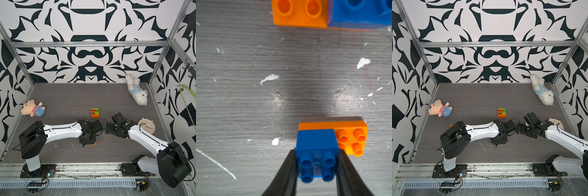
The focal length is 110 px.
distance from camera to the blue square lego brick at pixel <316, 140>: 7.9 cm
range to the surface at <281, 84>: 8.5 cm
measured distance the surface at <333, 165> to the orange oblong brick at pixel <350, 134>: 2.8 cm
